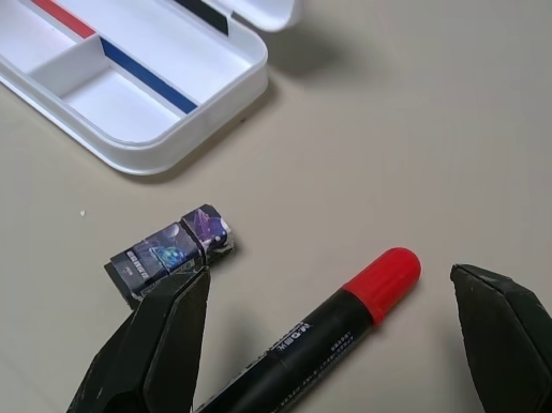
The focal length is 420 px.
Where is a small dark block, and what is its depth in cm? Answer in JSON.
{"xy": [174, 251], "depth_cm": 14.5}
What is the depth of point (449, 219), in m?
0.18
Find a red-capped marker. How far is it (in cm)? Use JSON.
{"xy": [326, 321], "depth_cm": 14.1}
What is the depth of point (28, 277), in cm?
14.8
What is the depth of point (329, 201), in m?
0.18
